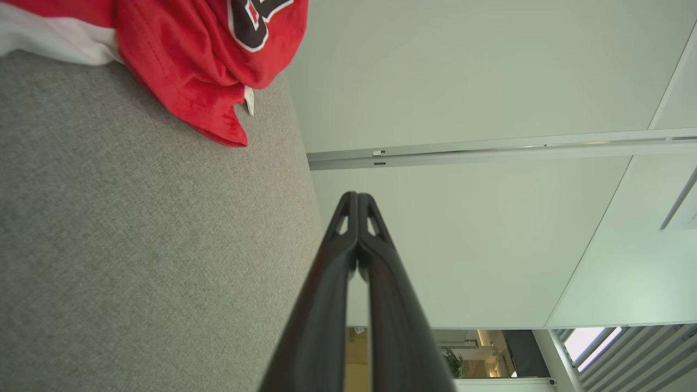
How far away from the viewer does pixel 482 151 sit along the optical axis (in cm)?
72.7

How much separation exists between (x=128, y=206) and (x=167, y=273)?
1.86 inches

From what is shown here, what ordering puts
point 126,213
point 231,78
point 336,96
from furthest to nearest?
point 336,96
point 231,78
point 126,213

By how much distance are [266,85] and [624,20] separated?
0.736 m

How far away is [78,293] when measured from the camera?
0.111 m

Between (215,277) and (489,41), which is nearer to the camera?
(215,277)

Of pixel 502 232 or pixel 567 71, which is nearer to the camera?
pixel 567 71

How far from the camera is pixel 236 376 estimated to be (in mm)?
216

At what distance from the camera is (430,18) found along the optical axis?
1.730 ft

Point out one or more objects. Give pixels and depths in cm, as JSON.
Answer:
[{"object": "garment", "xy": [196, 60], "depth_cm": 14.3}]

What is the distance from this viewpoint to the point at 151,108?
0.146m

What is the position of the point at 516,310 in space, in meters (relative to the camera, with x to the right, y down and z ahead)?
(0.709, 0.516, 1.100)

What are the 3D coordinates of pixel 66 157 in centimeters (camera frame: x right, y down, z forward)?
(-11.9, -1.3, 10.7)

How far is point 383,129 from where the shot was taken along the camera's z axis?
2.366ft

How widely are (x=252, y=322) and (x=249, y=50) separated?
22.4 cm

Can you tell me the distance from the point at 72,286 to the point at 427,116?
0.694 metres

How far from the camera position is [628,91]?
581 mm

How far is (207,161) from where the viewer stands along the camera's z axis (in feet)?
0.625
